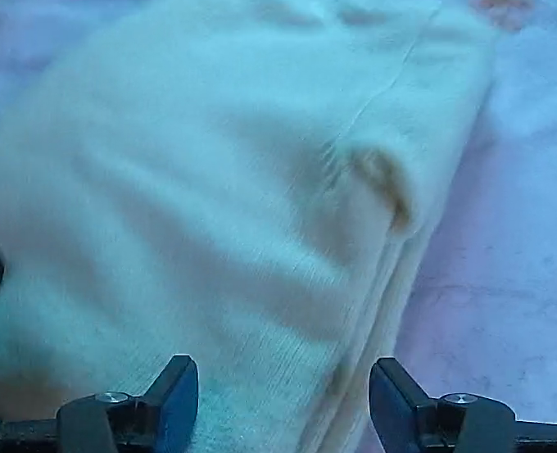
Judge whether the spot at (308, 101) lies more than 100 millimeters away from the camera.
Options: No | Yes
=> Yes
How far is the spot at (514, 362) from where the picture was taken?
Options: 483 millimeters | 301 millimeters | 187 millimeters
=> 187 millimeters
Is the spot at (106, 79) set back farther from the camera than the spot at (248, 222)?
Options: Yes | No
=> Yes
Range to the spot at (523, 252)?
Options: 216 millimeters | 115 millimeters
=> 216 millimeters
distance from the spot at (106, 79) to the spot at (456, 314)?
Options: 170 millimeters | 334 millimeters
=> 170 millimeters
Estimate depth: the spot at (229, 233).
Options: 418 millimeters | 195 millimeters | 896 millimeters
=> 195 millimeters
